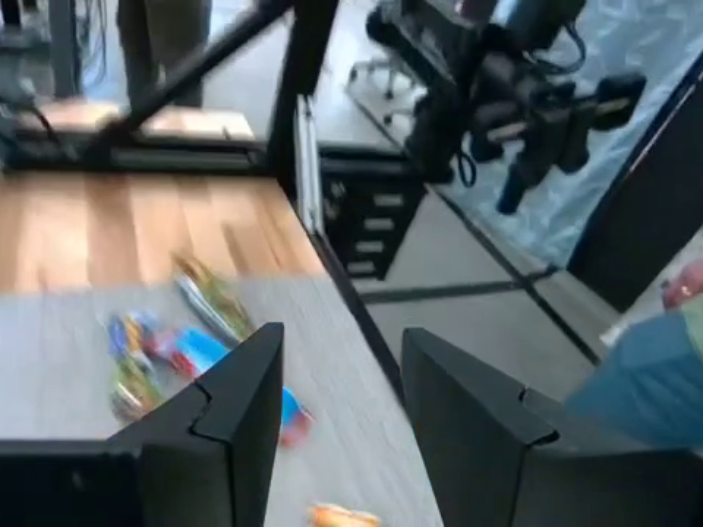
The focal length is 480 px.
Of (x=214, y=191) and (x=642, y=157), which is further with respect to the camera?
(x=642, y=157)

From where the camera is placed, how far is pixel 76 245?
41.8cm

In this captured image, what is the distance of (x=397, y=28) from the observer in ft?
2.093

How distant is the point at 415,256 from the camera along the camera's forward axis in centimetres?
206.5

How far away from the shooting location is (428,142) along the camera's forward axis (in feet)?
2.211

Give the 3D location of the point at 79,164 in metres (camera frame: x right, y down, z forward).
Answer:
(-0.297, -0.108, 0.492)

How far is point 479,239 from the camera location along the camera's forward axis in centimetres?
231.1

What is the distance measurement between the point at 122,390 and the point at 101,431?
0.098ft

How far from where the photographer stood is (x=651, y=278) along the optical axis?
190.7 centimetres

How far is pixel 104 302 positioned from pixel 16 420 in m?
0.117

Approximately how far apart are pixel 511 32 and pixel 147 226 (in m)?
0.438

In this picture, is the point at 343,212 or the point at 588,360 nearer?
the point at 343,212

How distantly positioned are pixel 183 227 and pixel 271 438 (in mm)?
433

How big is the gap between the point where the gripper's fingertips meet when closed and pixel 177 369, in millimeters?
279

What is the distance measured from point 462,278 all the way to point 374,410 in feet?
5.630

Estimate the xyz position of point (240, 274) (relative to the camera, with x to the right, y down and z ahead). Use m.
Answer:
(-0.108, 0.011, 0.455)

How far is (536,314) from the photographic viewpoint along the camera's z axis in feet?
6.541

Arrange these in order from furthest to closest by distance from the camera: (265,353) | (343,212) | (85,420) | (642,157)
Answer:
(642,157)
(343,212)
(85,420)
(265,353)

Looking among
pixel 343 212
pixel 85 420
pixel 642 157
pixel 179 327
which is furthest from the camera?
pixel 642 157

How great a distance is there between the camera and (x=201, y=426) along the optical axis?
0.060m

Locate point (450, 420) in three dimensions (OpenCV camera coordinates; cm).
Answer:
(1.7, 2.7, 8.2)

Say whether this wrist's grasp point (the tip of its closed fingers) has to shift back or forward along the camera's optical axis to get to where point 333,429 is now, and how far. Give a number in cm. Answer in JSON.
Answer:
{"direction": "forward", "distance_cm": 24.9}

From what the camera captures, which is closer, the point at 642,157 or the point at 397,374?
the point at 397,374

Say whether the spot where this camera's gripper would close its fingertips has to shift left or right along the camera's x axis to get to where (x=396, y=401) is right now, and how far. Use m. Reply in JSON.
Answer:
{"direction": "right", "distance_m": 0.036}

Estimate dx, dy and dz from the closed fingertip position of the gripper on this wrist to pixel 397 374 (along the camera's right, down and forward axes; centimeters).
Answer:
(3.9, 7.7, 31.1)

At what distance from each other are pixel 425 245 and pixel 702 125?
1035mm

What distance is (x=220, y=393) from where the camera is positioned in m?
0.070
